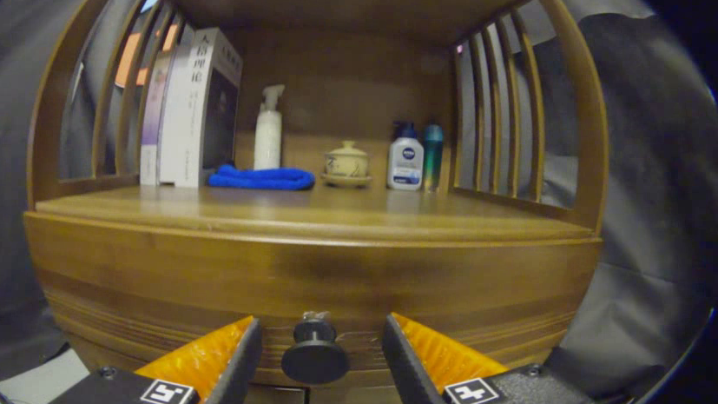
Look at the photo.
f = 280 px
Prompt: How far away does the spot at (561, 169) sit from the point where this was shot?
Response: About 64.4 cm.

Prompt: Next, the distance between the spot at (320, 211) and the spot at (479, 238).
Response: About 12.1 cm.

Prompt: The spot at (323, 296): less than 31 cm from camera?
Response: Yes.

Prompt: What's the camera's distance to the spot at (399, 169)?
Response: About 49.0 cm.

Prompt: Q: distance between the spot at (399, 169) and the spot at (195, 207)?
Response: About 36.8 cm.

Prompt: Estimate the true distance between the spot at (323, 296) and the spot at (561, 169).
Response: About 80.2 cm.

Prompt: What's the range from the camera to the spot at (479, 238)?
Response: About 18.0 cm.

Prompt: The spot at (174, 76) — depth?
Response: About 28.6 cm.

